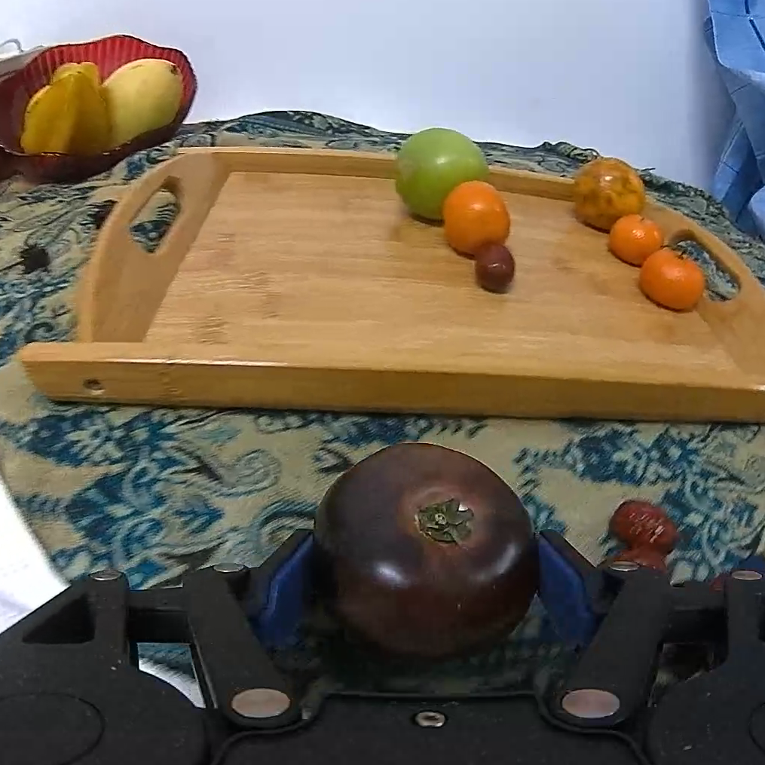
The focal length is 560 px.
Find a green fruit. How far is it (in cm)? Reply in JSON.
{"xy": [438, 158], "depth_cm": 31.2}
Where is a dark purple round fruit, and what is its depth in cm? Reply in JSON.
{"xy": [425, 543], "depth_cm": 12.8}
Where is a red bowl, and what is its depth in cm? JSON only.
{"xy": [111, 53], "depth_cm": 46.3}
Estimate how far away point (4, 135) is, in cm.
36.4
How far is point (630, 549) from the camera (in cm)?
18.5
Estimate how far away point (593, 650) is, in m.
0.07
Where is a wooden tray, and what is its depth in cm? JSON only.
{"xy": [291, 284], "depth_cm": 26.8}
